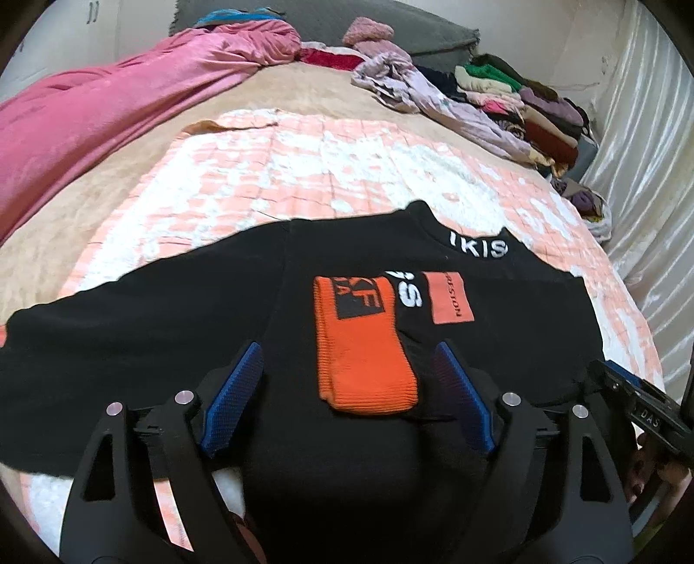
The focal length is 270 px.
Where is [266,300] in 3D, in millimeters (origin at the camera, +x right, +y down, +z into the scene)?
(-49, 15, 159)

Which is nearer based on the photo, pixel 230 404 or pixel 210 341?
pixel 230 404

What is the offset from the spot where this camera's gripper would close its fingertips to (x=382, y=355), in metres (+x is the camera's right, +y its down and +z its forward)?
(0.022, 0.012, 0.023)

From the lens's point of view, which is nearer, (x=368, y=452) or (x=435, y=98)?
(x=368, y=452)

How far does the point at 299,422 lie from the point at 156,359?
89 mm

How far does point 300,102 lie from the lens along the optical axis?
52.4 centimetres

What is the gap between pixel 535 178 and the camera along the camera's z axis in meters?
0.629

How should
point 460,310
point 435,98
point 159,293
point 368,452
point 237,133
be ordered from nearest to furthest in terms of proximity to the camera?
1. point 368,452
2. point 159,293
3. point 460,310
4. point 237,133
5. point 435,98

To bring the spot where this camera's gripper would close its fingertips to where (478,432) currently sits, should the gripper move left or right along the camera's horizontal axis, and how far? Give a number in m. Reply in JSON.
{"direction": "right", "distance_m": 0.039}

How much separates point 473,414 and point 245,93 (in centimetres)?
75.6

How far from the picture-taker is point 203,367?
125 mm

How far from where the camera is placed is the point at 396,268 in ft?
0.657

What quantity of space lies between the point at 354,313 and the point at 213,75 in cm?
70.4

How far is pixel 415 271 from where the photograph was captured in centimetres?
20.4

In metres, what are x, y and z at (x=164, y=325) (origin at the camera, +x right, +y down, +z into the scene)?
(-0.109, 0.029, 0.131)

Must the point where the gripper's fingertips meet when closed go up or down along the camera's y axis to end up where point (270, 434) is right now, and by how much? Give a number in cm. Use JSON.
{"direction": "down", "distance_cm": 4.4}

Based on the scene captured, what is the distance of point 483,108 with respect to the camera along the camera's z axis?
47.23 inches

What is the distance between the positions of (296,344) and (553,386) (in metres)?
0.215

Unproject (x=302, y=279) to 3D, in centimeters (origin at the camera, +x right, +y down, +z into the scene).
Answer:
(-2.9, 0.2, 17.3)

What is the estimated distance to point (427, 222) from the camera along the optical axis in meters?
0.242

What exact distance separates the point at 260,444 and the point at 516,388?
0.181 meters

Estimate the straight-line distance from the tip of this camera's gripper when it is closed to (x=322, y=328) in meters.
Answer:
0.032

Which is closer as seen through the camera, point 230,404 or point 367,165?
point 230,404

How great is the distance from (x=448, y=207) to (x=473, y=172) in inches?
7.85

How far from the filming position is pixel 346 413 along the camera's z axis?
13.2cm

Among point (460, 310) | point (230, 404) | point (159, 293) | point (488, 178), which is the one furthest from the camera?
point (488, 178)

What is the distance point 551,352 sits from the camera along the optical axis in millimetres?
193
